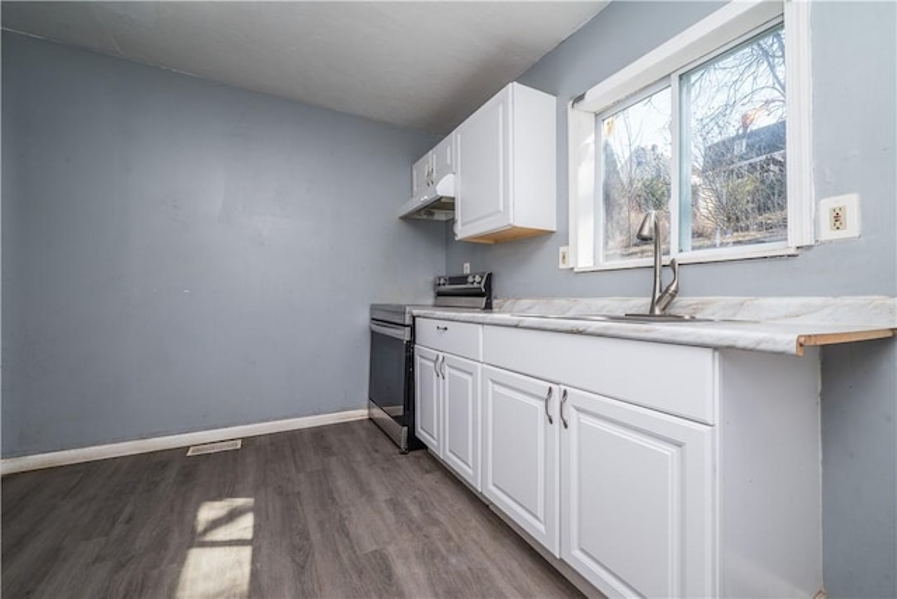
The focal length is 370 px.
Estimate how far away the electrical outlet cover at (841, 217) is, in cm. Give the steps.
Opposite edges: (838, 195), (838, 239)
Physical size ≈ 12.2 cm
Size in the image = 239 - 195 = 44 px
Distance from the camera = focal length · physical size / size in the image = 370 · 12.2 / 44 = 102.6 cm
